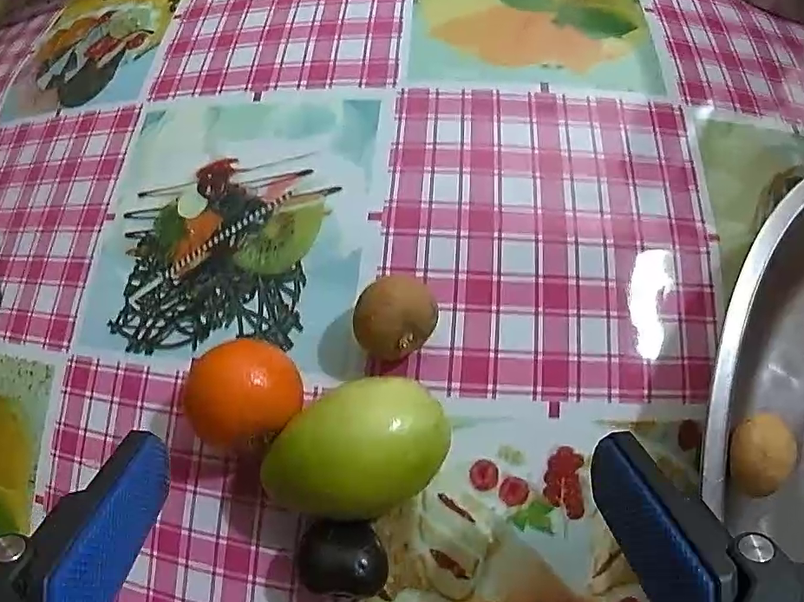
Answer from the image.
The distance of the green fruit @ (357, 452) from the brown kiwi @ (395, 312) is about 4.3cm.
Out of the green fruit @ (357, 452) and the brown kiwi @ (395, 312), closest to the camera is the green fruit.
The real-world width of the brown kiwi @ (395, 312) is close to 2.6cm.
